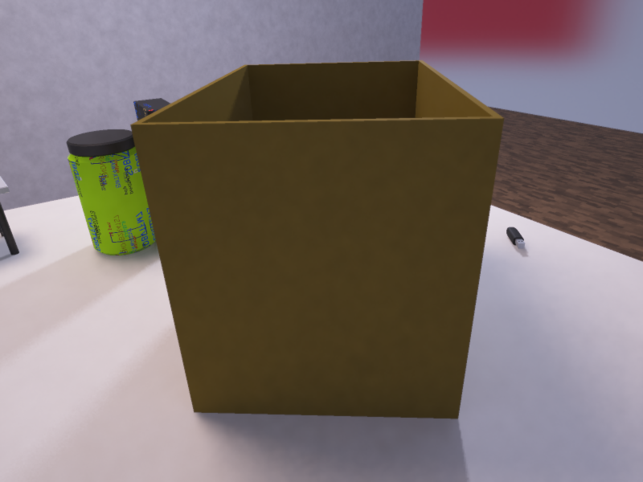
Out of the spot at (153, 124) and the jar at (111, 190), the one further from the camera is the jar at (111, 190).
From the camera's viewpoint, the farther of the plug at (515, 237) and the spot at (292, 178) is the plug at (515, 237).
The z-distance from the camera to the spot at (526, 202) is 271.2 centimetres.
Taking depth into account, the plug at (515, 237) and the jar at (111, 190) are 49.8 centimetres apart.
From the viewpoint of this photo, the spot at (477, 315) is 44.6 centimetres away.
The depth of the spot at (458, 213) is 26.0 centimetres.
